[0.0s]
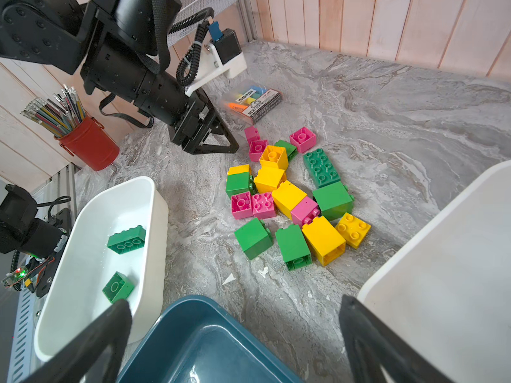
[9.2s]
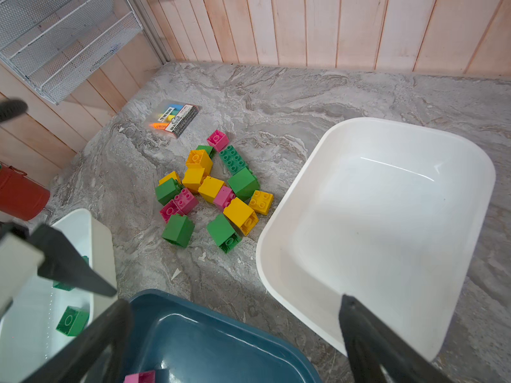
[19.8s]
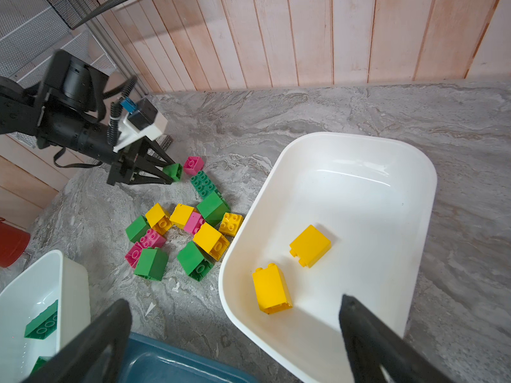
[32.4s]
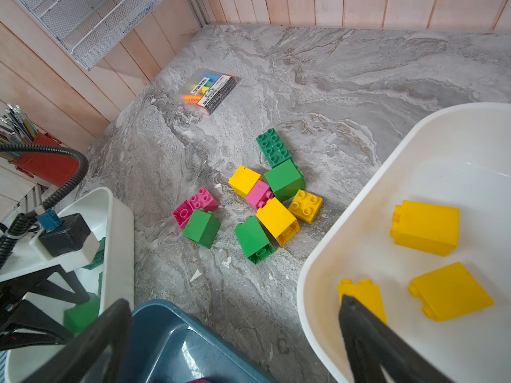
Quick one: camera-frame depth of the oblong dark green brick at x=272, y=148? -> 32.2 centimetres.
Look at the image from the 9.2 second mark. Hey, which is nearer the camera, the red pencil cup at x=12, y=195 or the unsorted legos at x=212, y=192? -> The unsorted legos.
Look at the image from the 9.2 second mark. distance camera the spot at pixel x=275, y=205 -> 34.2 centimetres.
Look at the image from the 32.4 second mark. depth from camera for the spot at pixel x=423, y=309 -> 19.9 centimetres.
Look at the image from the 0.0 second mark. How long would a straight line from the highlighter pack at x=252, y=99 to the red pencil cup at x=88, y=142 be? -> 41.9 centimetres.
